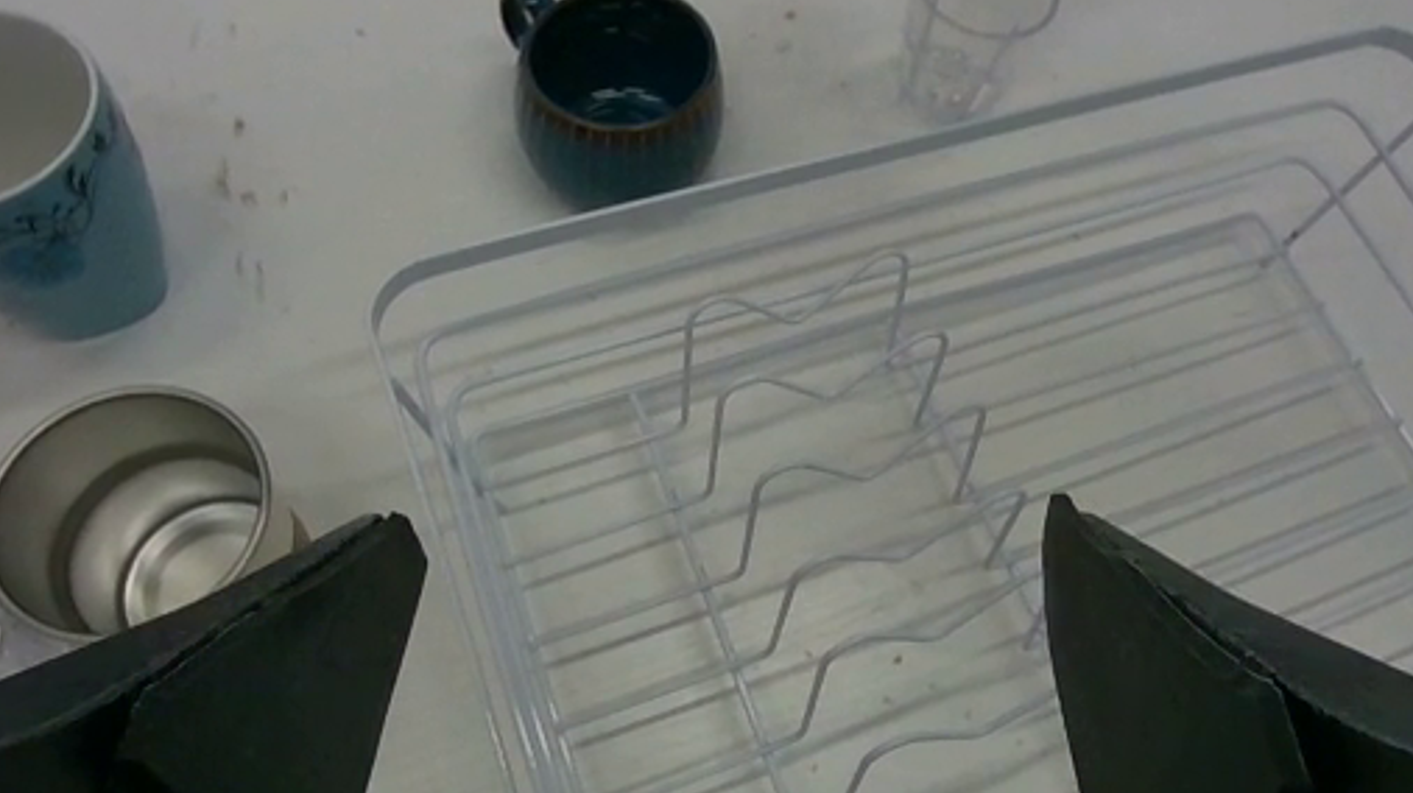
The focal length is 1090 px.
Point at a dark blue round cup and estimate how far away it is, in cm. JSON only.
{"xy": [621, 73], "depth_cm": 46.9}
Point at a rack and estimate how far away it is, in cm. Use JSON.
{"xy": [738, 478], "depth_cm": 42.1}
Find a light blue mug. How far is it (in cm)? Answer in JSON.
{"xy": [18, 110], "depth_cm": 35.9}
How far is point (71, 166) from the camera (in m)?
0.327
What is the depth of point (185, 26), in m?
0.473
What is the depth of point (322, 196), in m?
0.447
